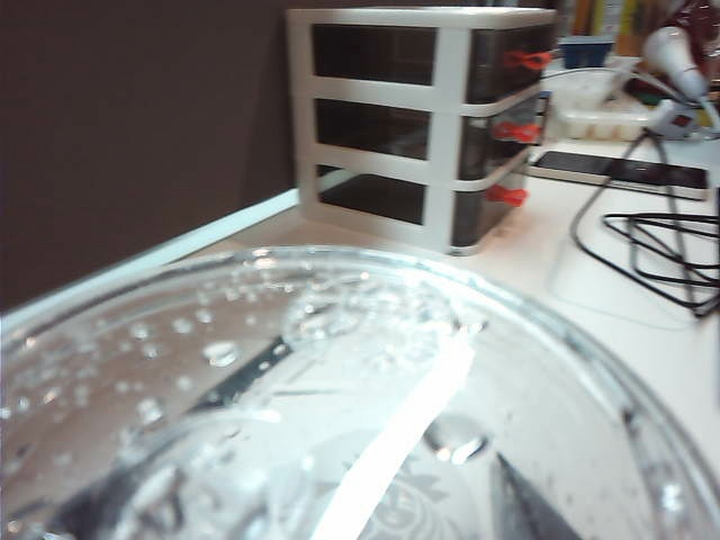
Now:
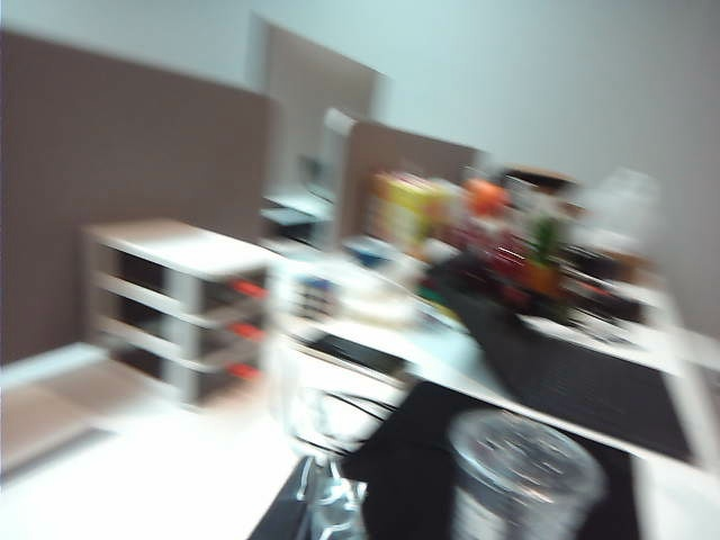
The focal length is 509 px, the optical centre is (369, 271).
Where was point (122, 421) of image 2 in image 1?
[380, 277]
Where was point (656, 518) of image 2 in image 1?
out of view
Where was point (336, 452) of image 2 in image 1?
[716, 291]
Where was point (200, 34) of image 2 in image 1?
out of view
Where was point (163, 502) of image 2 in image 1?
[525, 380]
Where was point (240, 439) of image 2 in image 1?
[557, 286]
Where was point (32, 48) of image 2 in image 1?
out of view
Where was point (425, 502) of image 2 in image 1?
out of view
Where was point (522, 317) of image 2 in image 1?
out of view
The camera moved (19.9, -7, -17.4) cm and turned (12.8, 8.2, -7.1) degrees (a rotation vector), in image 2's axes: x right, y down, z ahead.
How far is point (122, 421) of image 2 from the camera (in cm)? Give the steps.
Match in image 1: (380, 277)
Lens distortion: small
Without the rotation = (380, 277) rotated by (-12.8, -8.2, 7.1) degrees = (298, 390)
Shift in x = 298 - 122 = 176 px
Pixels from centre = 298 - 369 = -71 px
Depth = (focal length · move right - pixels from centre · move ahead) / shift = (509 · 19.9 - (-71) · (-17.4)) / 176 = (10129.1 - 1235.4) / 176 = 8893.7 / 176 = 50.5 cm
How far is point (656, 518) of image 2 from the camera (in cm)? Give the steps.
Match in image 1: out of view, so can't triangulate
Estimated depth ≈ 49.7 cm
